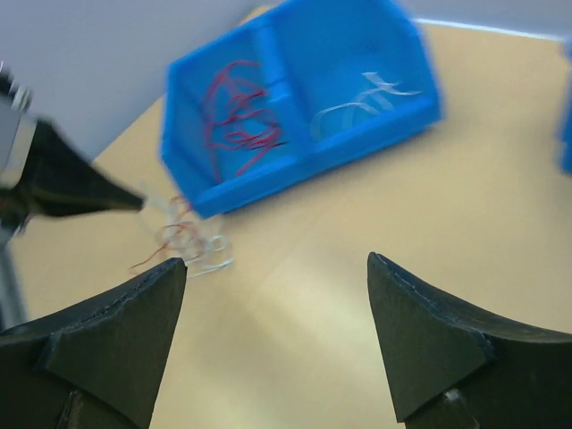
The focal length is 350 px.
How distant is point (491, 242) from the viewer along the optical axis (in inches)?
12.32

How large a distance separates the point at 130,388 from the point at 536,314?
29.5cm

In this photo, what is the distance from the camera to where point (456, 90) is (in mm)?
422

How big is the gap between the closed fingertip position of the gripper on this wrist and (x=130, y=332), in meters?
0.07

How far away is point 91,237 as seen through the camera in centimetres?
55.8

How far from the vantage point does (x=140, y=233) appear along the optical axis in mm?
514

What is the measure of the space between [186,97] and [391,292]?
47.6cm

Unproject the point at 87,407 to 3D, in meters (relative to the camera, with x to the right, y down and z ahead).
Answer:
(-0.044, 0.042, 0.076)

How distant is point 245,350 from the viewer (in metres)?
0.35

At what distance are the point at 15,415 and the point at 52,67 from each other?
0.76 meters

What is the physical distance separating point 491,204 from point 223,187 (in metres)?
0.28

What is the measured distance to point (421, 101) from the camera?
1.176 feet

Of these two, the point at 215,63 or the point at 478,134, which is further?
the point at 215,63

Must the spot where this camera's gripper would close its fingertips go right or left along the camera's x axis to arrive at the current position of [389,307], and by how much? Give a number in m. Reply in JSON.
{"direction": "right", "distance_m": 0.039}

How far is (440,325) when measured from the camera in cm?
7.8

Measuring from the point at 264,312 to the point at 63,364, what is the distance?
308 millimetres

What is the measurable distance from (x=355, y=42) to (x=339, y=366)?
0.45m

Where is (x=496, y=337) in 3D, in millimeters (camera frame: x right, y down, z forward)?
(37, 21, 61)

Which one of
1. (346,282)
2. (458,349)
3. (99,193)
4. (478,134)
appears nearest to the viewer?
(458,349)

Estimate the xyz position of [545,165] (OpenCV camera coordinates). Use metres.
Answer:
(0.243, -0.048, 0.329)

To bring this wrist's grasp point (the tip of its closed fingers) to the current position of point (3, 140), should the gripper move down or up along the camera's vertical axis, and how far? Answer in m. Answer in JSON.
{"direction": "up", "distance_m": 0.061}

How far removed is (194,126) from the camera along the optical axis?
494mm

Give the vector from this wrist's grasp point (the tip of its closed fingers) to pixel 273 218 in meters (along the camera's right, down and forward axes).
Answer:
(-0.012, -0.017, 0.280)

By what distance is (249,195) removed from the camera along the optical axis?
423 mm

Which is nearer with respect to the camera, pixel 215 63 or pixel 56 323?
pixel 56 323

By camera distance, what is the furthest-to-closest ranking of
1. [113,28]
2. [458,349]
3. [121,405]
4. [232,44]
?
[113,28], [232,44], [121,405], [458,349]

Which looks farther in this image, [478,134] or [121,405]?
[478,134]
